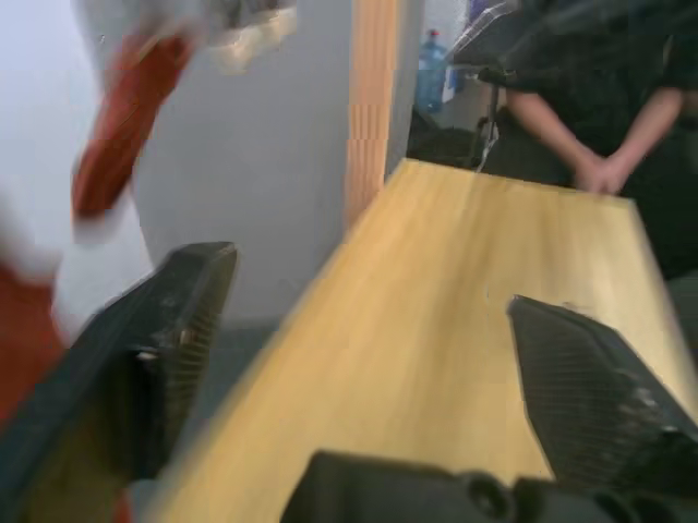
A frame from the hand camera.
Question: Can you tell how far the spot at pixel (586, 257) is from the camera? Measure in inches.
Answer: About 16.4 in from the camera.

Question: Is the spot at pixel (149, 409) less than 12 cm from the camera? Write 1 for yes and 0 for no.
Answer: 1

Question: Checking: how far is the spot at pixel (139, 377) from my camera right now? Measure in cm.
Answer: 6.4 cm, roughly.

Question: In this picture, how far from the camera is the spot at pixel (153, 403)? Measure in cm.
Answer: Roughly 6.6 cm.

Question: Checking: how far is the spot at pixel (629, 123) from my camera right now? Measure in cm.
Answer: Maybe 87.0 cm.

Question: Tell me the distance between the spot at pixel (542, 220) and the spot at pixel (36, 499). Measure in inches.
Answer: The distance is about 19.7 in.

